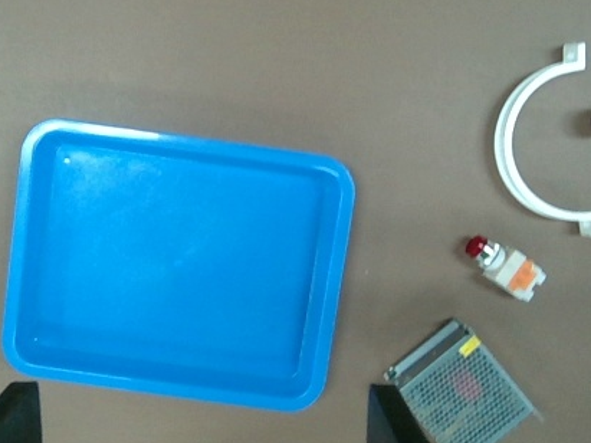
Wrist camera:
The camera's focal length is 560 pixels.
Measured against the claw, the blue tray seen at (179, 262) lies left.
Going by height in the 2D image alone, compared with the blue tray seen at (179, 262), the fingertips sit lower.
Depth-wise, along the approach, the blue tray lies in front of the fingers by 0.42 meters.
